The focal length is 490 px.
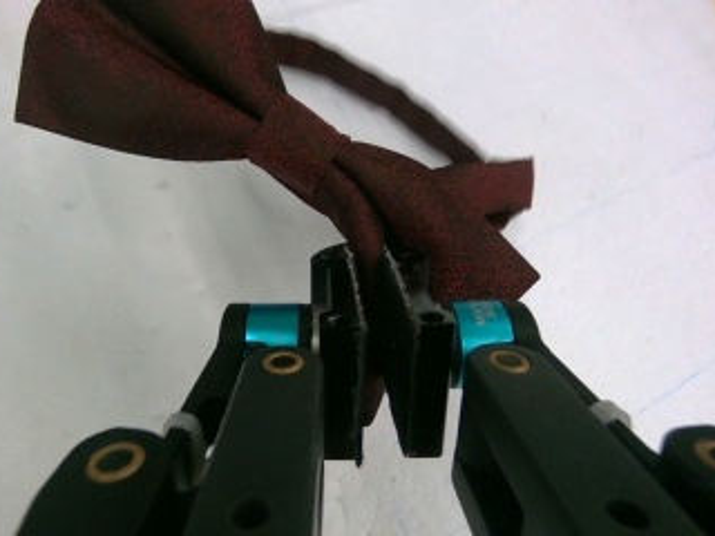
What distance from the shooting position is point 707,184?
0.730 ft

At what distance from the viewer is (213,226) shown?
0.17 m

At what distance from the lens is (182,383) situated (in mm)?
154

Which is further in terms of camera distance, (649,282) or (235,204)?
(649,282)

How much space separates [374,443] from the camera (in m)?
0.16

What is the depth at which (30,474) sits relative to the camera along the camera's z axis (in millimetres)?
138

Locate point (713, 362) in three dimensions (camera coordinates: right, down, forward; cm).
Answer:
(13.5, 3.6, 19.7)

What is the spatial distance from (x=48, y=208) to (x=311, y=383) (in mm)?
145

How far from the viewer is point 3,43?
0.574ft

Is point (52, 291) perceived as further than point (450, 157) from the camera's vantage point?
No

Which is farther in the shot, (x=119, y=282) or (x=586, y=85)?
(x=586, y=85)

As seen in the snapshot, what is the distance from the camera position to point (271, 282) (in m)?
0.17

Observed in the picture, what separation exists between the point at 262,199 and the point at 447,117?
0.283 ft

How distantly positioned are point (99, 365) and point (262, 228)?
0.07 m

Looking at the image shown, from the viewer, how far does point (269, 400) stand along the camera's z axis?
62mm

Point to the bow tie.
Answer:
[289, 135]

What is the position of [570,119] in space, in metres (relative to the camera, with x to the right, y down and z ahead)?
(0.092, -0.064, 0.218)

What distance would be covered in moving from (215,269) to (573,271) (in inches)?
5.37
